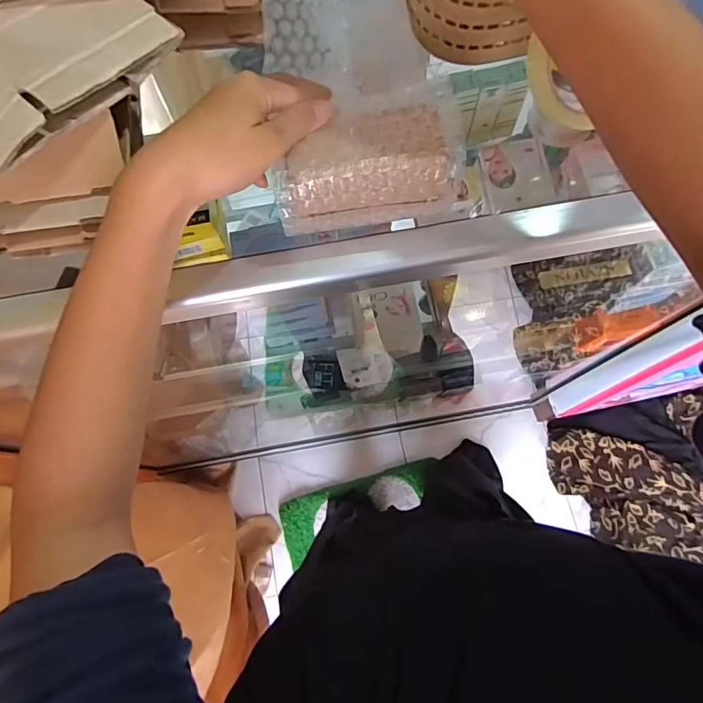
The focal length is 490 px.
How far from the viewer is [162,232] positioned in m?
0.272

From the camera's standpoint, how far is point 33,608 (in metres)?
0.237

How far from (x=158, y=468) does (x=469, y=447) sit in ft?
2.575

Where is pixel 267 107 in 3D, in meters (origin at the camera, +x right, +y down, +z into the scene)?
(-0.050, -0.146, 0.296)

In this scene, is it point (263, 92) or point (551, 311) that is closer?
point (263, 92)

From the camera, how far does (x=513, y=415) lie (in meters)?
1.311

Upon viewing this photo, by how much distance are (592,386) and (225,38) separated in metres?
0.988

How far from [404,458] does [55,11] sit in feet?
3.795

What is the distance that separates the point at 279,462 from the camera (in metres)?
1.312

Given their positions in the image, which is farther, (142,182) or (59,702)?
(142,182)

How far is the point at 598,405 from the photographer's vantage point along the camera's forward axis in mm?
1055

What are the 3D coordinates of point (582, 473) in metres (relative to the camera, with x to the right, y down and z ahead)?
(0.595, 0.314, 1.271)

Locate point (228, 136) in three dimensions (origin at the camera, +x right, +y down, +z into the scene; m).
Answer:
(-0.069, -0.120, 0.277)

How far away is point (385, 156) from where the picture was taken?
0.302 m

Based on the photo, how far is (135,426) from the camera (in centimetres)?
30.0

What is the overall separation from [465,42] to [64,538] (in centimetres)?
42.2

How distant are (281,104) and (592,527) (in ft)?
4.202

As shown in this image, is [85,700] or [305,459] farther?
[305,459]

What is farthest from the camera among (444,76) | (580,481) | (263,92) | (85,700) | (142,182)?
(580,481)

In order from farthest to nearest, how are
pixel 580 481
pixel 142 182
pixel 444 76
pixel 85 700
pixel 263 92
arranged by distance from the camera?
pixel 580 481 > pixel 444 76 > pixel 263 92 > pixel 142 182 > pixel 85 700

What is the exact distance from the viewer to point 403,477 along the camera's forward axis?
1.271 meters

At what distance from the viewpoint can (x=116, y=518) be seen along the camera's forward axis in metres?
0.293

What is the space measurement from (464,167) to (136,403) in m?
0.465
